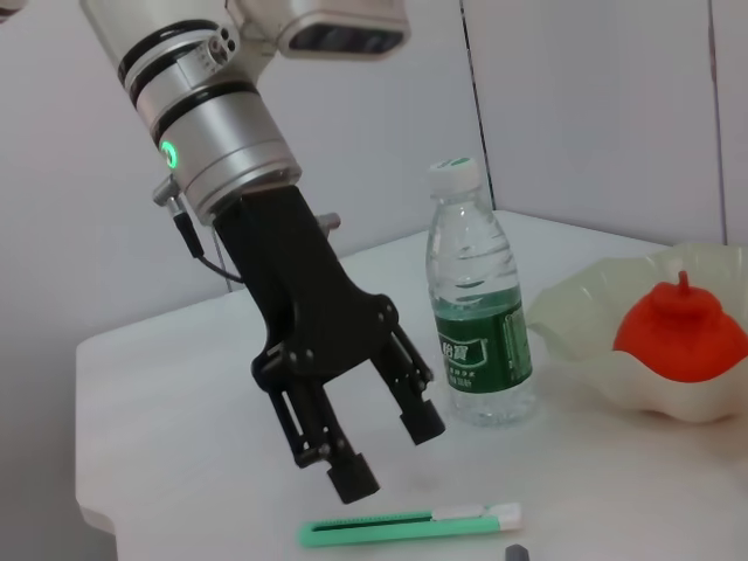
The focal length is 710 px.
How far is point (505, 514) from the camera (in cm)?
37.0
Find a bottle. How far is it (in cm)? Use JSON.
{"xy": [473, 281], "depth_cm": 44.3}
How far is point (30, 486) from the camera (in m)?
0.892
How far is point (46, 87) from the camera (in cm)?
80.9
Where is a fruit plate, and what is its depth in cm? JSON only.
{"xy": [577, 314], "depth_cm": 53.3}
